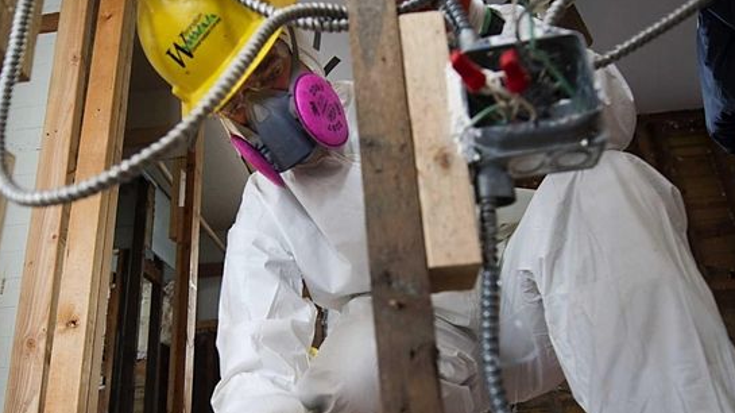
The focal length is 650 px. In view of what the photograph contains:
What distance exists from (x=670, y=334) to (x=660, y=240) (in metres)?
0.15

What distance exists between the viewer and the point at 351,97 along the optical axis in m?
1.50

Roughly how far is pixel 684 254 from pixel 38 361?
4.31ft

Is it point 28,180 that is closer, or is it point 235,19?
point 235,19

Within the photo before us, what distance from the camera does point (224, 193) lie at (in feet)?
14.4

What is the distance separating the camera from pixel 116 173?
22.1 inches

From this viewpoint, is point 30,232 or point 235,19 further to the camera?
point 30,232

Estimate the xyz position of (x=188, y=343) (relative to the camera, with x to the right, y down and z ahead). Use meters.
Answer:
(-0.75, 0.57, 2.75)

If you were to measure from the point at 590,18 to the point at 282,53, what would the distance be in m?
2.62

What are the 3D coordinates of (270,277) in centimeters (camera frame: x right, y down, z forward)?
(-21, 15, 139)

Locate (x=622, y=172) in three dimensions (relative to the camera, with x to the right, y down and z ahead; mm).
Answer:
(389, -53, 996)

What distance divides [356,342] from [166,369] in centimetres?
337

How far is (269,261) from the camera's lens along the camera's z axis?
4.68 ft

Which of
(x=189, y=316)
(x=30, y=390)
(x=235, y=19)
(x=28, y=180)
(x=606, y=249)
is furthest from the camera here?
(x=189, y=316)

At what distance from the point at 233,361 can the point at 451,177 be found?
0.84 meters

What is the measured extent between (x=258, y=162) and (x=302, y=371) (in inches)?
16.2

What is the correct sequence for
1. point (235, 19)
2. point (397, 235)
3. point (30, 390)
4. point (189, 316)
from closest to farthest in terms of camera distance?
point (397, 235)
point (235, 19)
point (30, 390)
point (189, 316)

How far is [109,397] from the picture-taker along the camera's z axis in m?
3.14

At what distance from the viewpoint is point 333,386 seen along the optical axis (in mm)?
1129

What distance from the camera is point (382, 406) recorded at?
0.49 meters

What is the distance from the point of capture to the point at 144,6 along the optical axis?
1237 millimetres

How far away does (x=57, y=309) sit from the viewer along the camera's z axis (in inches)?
59.3

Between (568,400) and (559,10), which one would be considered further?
(568,400)
